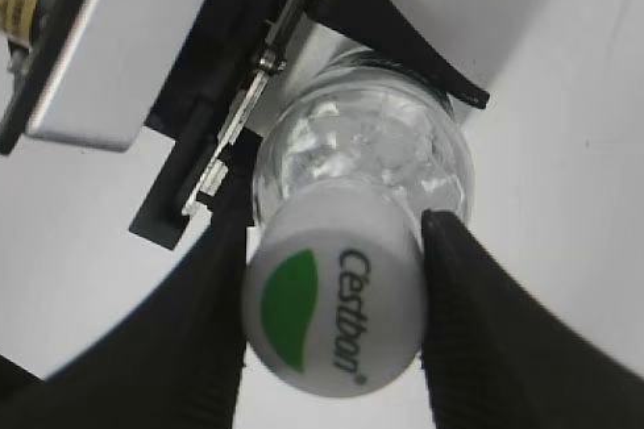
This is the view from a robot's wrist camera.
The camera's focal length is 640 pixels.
Is the bottle at 368,150 higher or lower than the gripper's aim point in the wrist camera, and by what distance? In m, please. up: 0.004 m
In the direction the gripper is pointing, how far off is the bottle at 368,150? In m, please. roughly 0.041 m
Find: distance between gripper tips and the white cap at 335,302. In m, please. roughly 0.016 m
Lateral offset, tool tip to the bottle at 368,150? In m, please. right: 0.008 m
